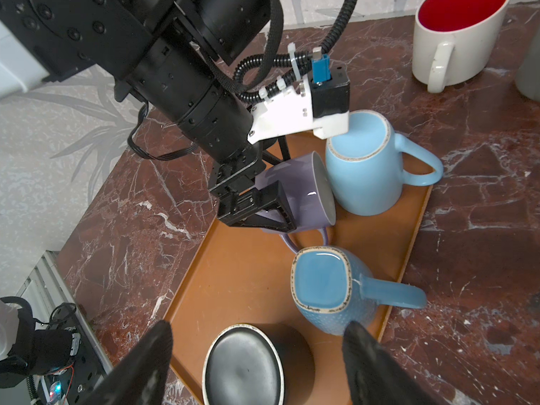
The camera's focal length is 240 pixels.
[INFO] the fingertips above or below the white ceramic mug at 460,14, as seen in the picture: Below.
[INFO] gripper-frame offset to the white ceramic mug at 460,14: 0.268 meters to the right, 0.142 meters up and 0.305 meters forward.
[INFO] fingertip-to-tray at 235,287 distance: 0.264 meters.
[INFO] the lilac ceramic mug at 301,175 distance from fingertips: 0.191 meters.
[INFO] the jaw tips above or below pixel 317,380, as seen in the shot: Above.
